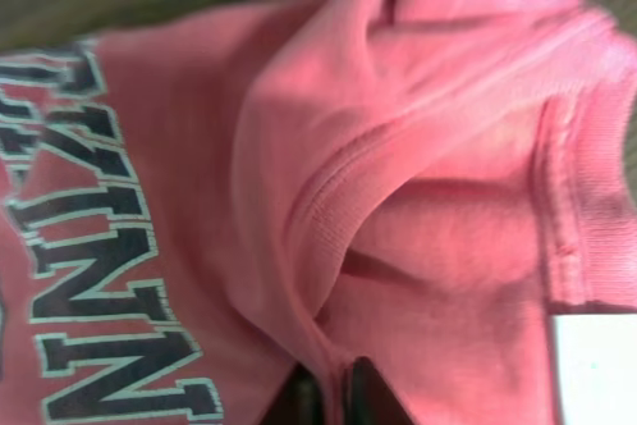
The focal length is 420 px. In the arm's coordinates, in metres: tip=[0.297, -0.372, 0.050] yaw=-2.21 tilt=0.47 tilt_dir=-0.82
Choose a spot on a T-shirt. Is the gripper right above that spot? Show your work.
T-shirt: at (180, 251)
Where the gripper would land: (321, 337)
Error right in the image ≈ -0.045 m
Error up in the image ≈ 0.027 m
Image right, in the arm's axes = (cos(yaw), sin(yaw)) = (cos(-2.21), sin(-2.21)) = (-0.597, -0.803)
Image up, in the arm's axes = (-sin(yaw), cos(yaw)) = (0.803, -0.597)
Move = error right * image right + error up * image up = -0.045 * (-0.597, -0.803) + 0.027 * (0.803, -0.597) = (0.049, 0.020) m
Target = tip + move = (0.297, -0.372) + (0.049, 0.020) = (0.346, -0.352) m
Distance to move = sqrt(0.049^2 + 0.020^2) = 0.053 m
Lined up (within 0.02 m)? 0.053 >= 0.02, so no
